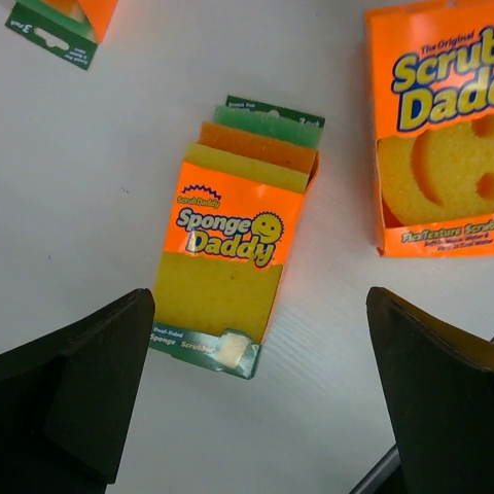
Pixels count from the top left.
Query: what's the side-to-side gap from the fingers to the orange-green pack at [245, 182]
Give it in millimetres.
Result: With respect to the gripper tips, the lateral displacement of the orange-green pack at [245, 182] is 8 mm to the left.
